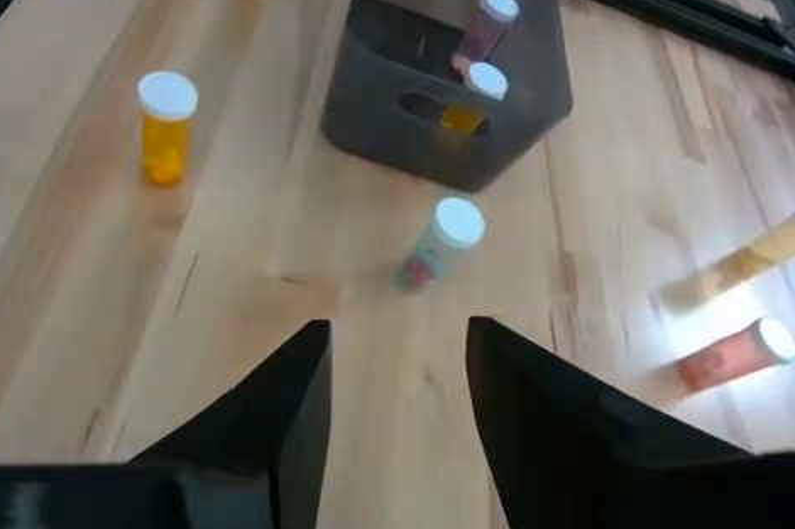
Does the bottle at (164, 88) come before or after the image centre in a right-to-left scan?
A) before
B) after
-> B
Is the gripper's left side, from the camera's view, the side facing the bottle at (164, 88)?
A) yes
B) no
-> A
